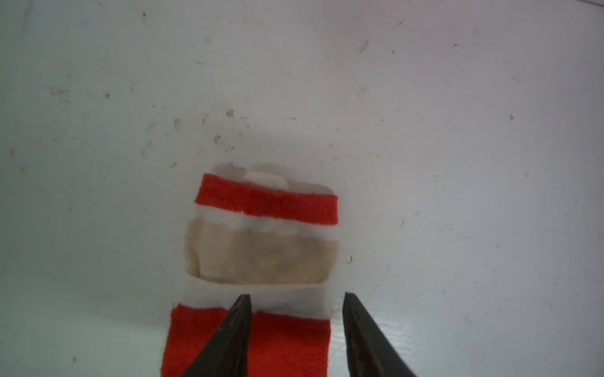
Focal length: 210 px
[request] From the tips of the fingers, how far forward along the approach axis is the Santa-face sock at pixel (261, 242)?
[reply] Along the tool axis, the Santa-face sock at pixel (261, 242) sits beyond the tool tip by 2.1 centimetres.
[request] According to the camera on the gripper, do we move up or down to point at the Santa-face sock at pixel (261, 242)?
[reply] Per the wrist feed, pointing the jaws at the Santa-face sock at pixel (261, 242) needs a move up.
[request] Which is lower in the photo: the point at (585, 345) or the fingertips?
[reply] In the photo, the point at (585, 345) appears lower than the fingertips.
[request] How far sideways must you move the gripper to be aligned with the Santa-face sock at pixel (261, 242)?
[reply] Measured left/right from the fingertips, the Santa-face sock at pixel (261, 242) sits 1.9 centimetres to the left.
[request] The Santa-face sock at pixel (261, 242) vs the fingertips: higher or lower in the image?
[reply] The Santa-face sock at pixel (261, 242) is higher in the image.
